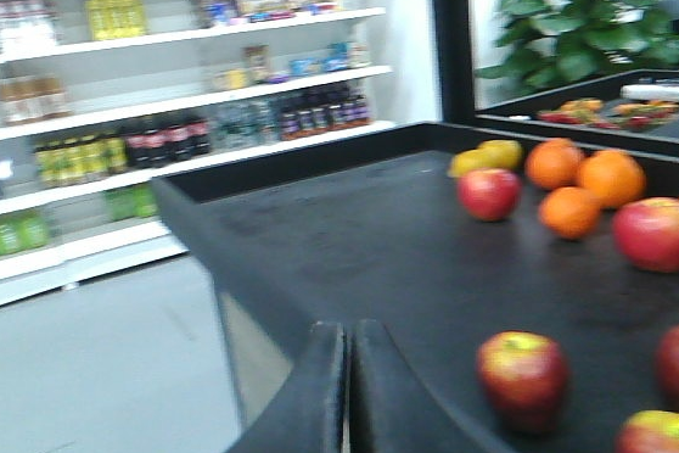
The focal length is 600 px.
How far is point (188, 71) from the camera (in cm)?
308.3
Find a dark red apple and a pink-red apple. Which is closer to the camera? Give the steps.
Dark red apple: at (654, 229), depth ≈ 73.7 cm
Pink-red apple: at (521, 365), depth ≈ 48.7 cm
Compare the depths: 48.7 < 73.7
Closer to the camera: pink-red apple
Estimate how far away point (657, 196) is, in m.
1.027
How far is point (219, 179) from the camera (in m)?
1.310
